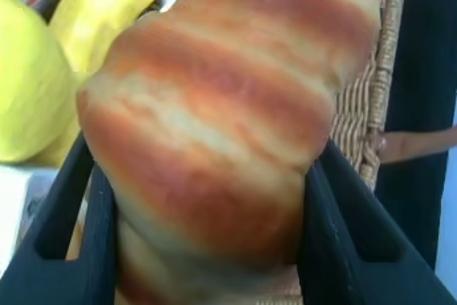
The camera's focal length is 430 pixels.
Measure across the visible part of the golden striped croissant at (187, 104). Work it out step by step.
Real size: about 5.3 cm
Endpoints: (99, 72), (319, 153)
Size in the image = sqrt((319 - 99)^2 + (153 - 72)^2) = 234 px
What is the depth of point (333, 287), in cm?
7.9
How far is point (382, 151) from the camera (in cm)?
24.3
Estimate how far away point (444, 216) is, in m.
0.341
